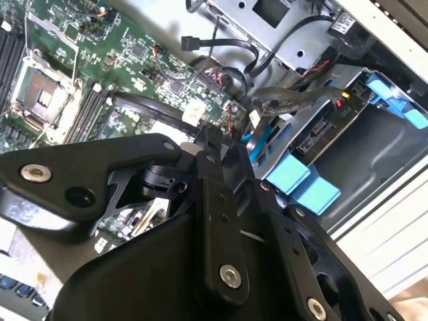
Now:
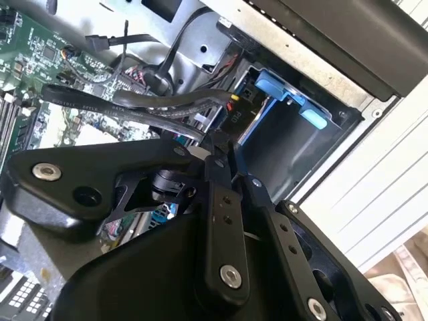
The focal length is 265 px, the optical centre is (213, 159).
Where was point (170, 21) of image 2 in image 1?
[274, 27]
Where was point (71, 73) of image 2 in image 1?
[154, 69]
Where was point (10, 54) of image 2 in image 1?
[103, 49]
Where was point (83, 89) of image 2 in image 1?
[162, 85]
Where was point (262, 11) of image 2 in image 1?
[394, 20]
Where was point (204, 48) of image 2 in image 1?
[300, 53]
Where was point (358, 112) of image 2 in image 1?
out of view
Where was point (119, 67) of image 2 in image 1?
[202, 67]
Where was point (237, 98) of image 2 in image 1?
[348, 96]
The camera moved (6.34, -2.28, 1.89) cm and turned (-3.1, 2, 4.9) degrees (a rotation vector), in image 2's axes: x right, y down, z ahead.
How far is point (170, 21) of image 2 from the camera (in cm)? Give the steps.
Match in image 1: (274, 27)
Lens distortion: small
With the camera's turn undone = (274, 27) rotated by (3.1, -2, -4.9) degrees = (254, 5)
Shift in x = 254 - 170 = 84 px
Pixels from centre = 254 - 213 = 41 px
Depth = (focal length * move right - pixels from centre * move ahead) / shift = (265 * 6.34 - 41 * 1.89) / 84 = (1680.1 - 77.49) / 84 = 1602.61 / 84 = 19.1 cm
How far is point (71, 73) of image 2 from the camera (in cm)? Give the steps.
Match in image 1: (154, 69)
Lens distortion: small
With the camera's turn undone = (154, 69) rotated by (3.1, -2, -4.9) degrees = (135, 58)
Shift in x = 135 - 71 = 64 px
Pixels from centre = 135 - 213 = -78 px
Depth = (focal length * move right - pixels from centre * move ahead) / shift = (265 * 6.34 - (-78) * 1.89) / 64 = (1680.1 - (-147.42)) / 64 = 1827.52 / 64 = 28.6 cm
